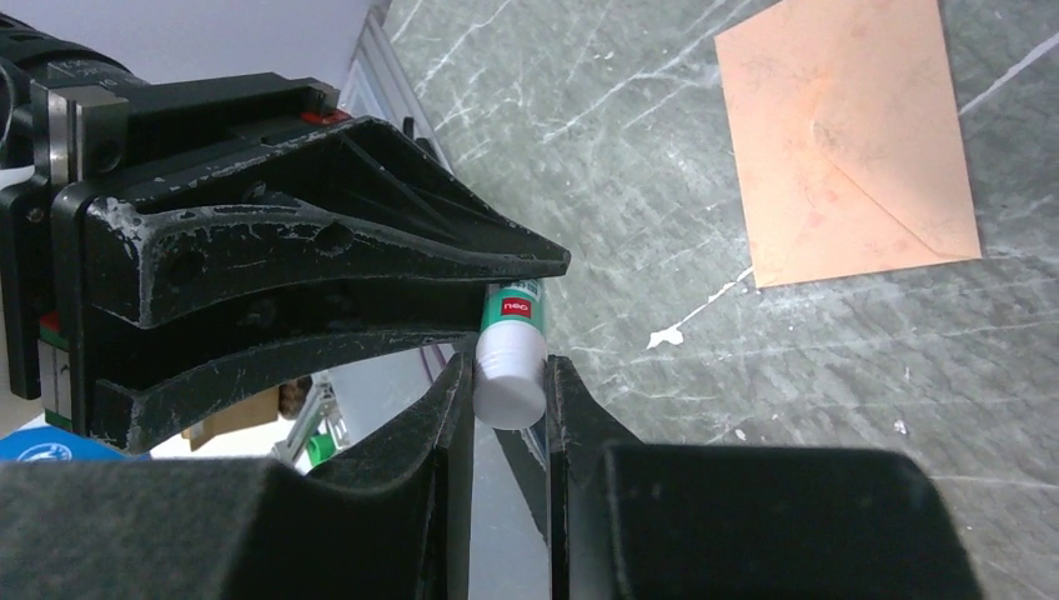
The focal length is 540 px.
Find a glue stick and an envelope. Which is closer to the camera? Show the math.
Glue stick: pixel (512, 349), depth ~ 13.9 cm
Envelope: pixel (839, 99), depth ~ 29.2 cm
Compare the depths: 13.9 < 29.2
Closer to the camera: glue stick
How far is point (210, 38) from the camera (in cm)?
60.4
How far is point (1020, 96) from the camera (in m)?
0.240
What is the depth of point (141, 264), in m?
0.092
